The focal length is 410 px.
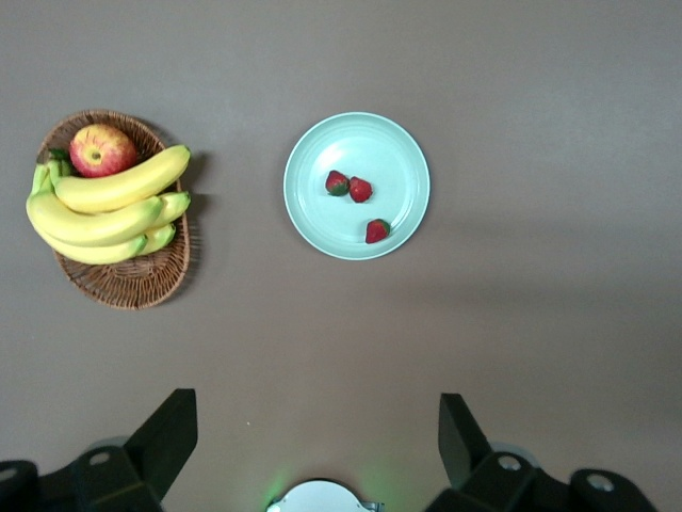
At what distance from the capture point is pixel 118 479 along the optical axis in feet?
0.311

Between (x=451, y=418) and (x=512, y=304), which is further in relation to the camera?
(x=512, y=304)

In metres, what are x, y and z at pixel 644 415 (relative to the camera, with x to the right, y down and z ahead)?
(0.477, 0.246, 0.651)

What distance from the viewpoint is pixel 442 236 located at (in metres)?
0.598

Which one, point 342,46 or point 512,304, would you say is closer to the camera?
point 342,46

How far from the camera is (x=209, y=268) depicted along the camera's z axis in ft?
2.040

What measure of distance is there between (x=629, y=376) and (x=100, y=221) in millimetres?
792

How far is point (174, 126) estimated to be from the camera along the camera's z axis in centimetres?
57.5

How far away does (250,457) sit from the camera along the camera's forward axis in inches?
27.43

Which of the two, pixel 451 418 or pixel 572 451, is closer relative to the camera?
pixel 451 418

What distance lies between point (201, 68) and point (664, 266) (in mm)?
713

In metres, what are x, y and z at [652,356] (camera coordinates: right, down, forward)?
(0.474, 0.148, 0.629)

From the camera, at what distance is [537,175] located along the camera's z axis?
0.573 meters

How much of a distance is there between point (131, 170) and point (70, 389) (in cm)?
40.9

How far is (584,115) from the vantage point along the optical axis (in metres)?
0.553

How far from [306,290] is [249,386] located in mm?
189

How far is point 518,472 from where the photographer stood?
101 mm

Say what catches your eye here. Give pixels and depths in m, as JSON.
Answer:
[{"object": "plate", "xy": [373, 139], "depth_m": 0.566}, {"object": "berries", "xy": [337, 182], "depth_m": 0.552}]
